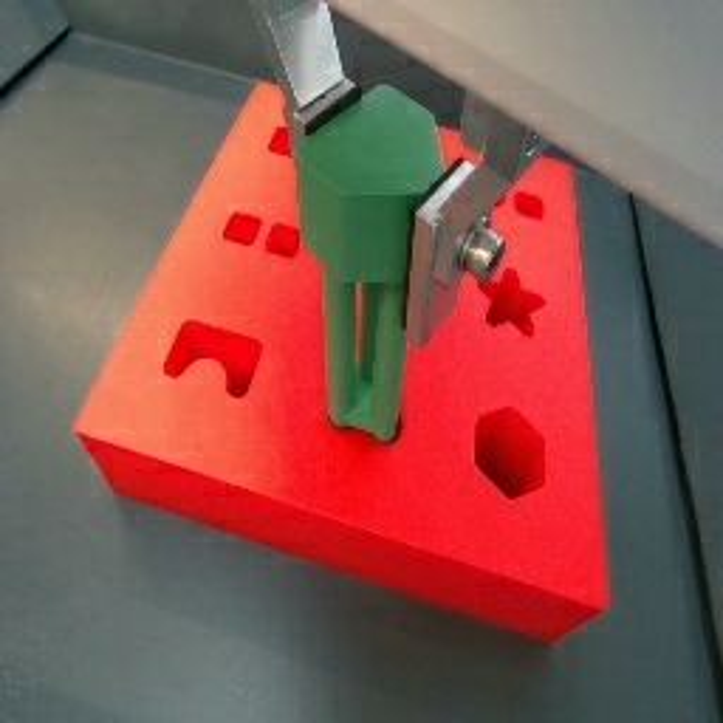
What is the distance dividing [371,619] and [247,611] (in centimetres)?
5.9

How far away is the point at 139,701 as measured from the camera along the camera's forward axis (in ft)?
0.612

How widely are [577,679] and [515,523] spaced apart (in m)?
0.075

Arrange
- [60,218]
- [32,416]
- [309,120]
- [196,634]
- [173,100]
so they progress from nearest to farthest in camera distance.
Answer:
[309,120] → [196,634] → [32,416] → [60,218] → [173,100]

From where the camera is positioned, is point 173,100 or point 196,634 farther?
point 173,100

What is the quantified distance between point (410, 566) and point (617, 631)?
0.114 m

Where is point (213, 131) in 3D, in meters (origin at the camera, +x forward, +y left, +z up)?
(0.369, 0.118, 0.145)

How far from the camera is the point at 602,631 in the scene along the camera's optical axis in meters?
0.216

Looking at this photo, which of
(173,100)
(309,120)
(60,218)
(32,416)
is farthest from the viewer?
(173,100)

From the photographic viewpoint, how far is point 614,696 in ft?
0.669

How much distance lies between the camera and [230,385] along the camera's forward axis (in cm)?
24.2

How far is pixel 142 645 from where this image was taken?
0.643ft

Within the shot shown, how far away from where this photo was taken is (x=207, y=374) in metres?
0.205

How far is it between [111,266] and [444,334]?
222 mm

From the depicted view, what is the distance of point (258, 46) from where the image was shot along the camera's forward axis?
0.389 meters

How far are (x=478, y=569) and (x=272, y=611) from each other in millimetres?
97

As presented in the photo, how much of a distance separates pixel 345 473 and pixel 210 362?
7.6cm

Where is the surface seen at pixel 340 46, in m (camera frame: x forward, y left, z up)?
(0.369, 0.011, 0.199)

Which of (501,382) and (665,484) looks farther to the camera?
(665,484)

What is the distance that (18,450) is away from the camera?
23.1 centimetres

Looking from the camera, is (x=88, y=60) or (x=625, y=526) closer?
(x=625, y=526)

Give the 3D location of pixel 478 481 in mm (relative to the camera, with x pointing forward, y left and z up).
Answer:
(192, -55, -39)

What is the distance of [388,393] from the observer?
0.173 m
